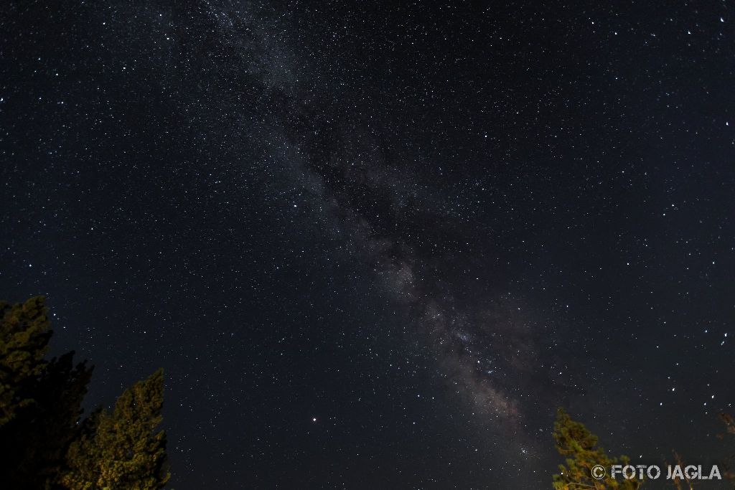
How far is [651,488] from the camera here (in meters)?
40.3

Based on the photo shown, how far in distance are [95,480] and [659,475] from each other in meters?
21.2

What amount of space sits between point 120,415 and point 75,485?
2042 millimetres

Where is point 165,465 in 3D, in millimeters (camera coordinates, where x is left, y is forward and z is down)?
(6589, 13398, 7210)

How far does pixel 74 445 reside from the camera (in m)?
12.4

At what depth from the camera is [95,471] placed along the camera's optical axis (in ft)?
40.3

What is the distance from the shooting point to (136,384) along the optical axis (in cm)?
1391

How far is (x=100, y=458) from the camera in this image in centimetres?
1248

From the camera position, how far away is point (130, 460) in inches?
499

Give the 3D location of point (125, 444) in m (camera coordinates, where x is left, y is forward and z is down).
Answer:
(7.59, 12.87, 6.25)

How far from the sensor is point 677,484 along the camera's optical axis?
21.1 m

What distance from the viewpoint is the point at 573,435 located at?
516 inches

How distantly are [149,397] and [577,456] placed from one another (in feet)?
45.9

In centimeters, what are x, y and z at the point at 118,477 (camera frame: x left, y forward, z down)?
(745, 1227, 694)

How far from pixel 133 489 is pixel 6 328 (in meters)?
6.24

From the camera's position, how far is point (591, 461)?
41.4ft

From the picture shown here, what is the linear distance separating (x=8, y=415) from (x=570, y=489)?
55.1 feet

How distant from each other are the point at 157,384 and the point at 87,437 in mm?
2339
